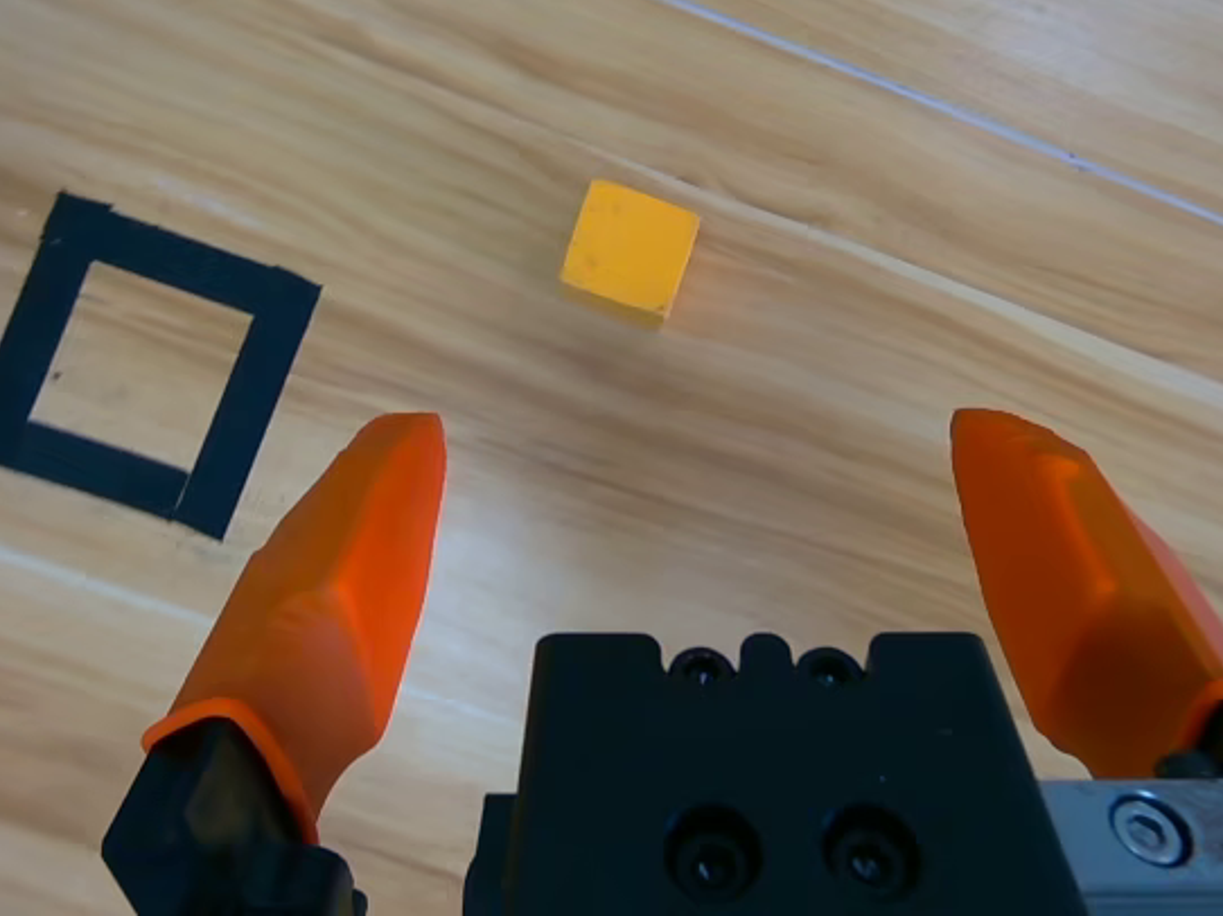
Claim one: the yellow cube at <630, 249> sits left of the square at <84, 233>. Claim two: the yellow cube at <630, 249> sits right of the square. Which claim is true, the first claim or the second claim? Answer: the second claim
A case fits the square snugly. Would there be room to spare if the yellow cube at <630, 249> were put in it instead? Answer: yes
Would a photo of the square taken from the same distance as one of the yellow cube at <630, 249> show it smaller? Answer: no
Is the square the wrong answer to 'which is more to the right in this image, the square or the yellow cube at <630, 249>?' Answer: yes
